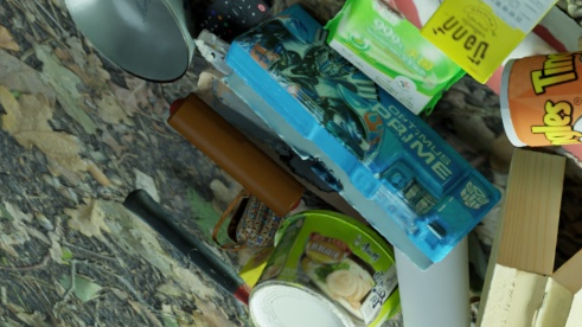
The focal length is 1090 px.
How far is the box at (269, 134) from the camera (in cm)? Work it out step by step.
Opposite edges: (203, 30), (361, 218)
Actual size: about 22.9 cm
Apparent size = sqrt((361 - 203)^2 + (218 - 30)^2) = 246 px
Depth = focal length * actual size / apparent size = 1090 * 22.9 / 246 = 101.5 cm
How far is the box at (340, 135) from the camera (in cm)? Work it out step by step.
Opposite edges: (246, 31), (467, 236)
Actual size: about 25.2 cm
Apparent size = sqrt((467 - 246)^2 + (236 - 31)^2) = 301 px
Depth = focal length * actual size / apparent size = 1090 * 25.2 / 301 = 91.3 cm
